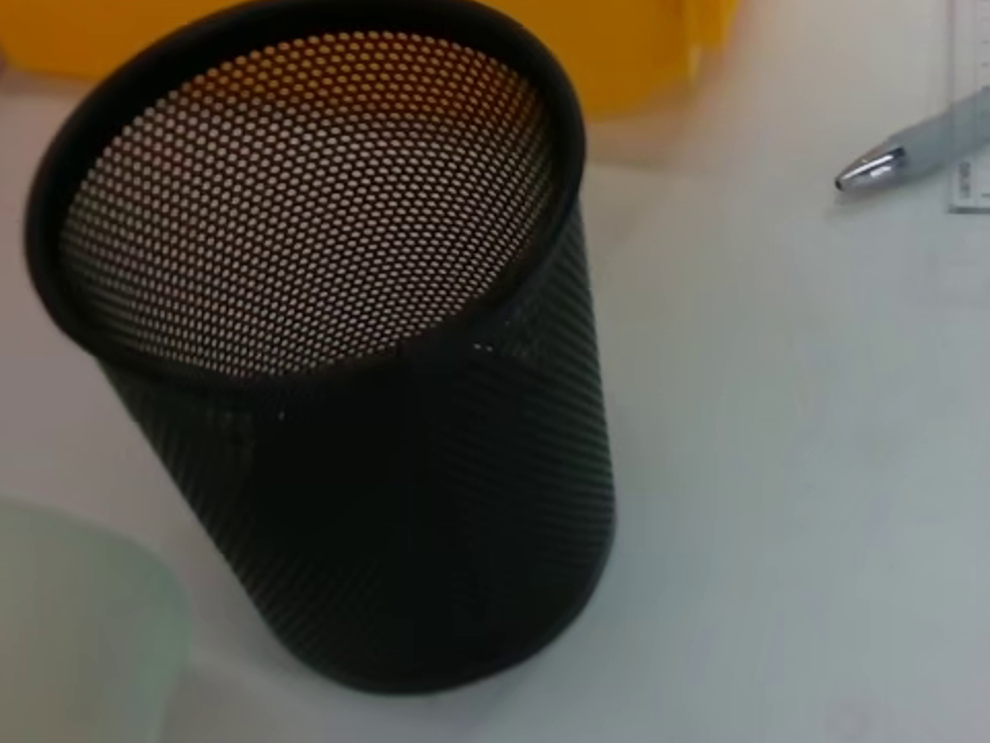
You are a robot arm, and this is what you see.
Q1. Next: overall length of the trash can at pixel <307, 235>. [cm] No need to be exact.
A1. About 13 cm, I think.

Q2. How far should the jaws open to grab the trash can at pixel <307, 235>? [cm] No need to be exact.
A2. Around 7 cm across.

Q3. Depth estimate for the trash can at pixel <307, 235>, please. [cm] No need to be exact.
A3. Looks like 24 cm.

